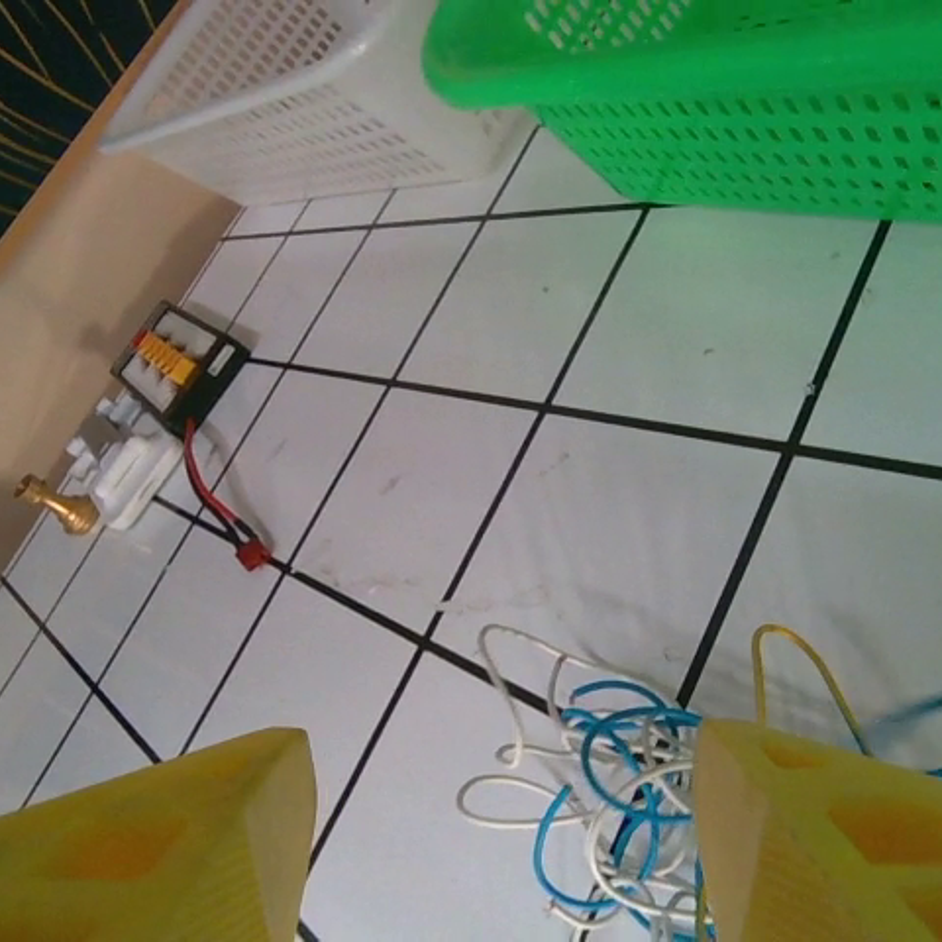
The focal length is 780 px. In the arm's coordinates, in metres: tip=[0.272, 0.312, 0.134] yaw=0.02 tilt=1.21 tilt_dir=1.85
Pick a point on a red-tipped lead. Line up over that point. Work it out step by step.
Red-tipped lead: pixel (218, 515)
Going straight down, the gripper lands at: (814, 908)
Error right in the image ≈ -0.236 m
Error up in the image ≈ 0.196 m
Image right, in the arm's axes = (cos(yaw), sin(yaw)) = (cos(0.02), sin(0.02)) = (1.000, 0.020)
Image up, in the arm's axes = (-sin(yaw), cos(yaw)) = (-0.020, 1.000)
Move = error right * image right + error up * image up = -0.236 * (1.000, 0.020) + 0.196 * (-0.020, 1.000) = (-0.240, 0.191) m
New position = tip + move = (0.272, 0.312) + (-0.240, 0.191) = (0.032, 0.503) m
Length of the move = sqrt((-0.240)^2 + 0.191^2) = 0.307 m
Lined up already (within 0.02 m)? 0.307 >= 0.02, so no
